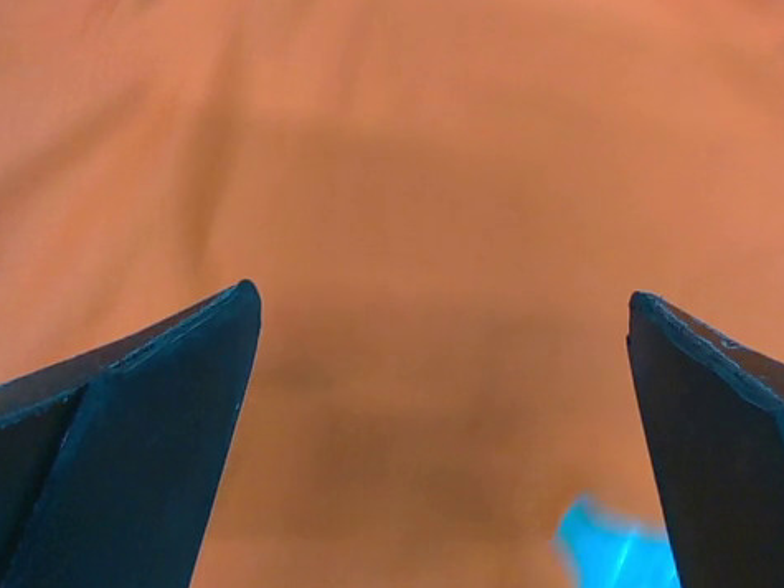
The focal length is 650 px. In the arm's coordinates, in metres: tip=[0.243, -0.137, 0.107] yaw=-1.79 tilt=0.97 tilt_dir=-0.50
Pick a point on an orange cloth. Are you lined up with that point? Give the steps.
Orange cloth: pixel (459, 86)
Spot straight below the gripper: (354, 281)
Gap right in the image ≈ 0.039 m
Gap up in the image ≈ 0.076 m
Image right, in the arm's axes = (cos(yaw), sin(yaw)) = (cos(-1.79), sin(-1.79)) = (-0.217, -0.976)
Image up, in the arm's axes = (-sin(yaw), cos(yaw)) = (0.976, -0.217)
Move = gap right × image right + gap up × image up = 0.039 × (-0.217, -0.976) + 0.076 × (0.976, -0.217) = (0.066, -0.055) m
Goal = tip + move = (0.243, -0.137) + (0.066, -0.055) = (0.309, -0.192) m
Distance to move = √(0.066² + (-0.055)²) = 0.086 m
Lined up (within 0.02 m)? 0.086 ≥ 0.02, so no
